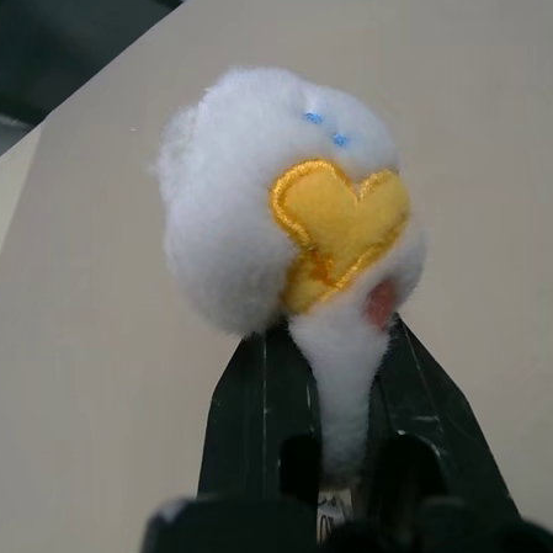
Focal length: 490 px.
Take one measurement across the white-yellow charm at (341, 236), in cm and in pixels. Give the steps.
Actual size ≈ 3.5 cm
Opposite edges: (221, 327), (407, 187)
Size in the image = √((407 − 221)² + (327 − 187)²) = 233 px
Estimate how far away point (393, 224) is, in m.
0.07
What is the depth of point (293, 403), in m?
0.06
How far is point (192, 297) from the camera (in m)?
0.07
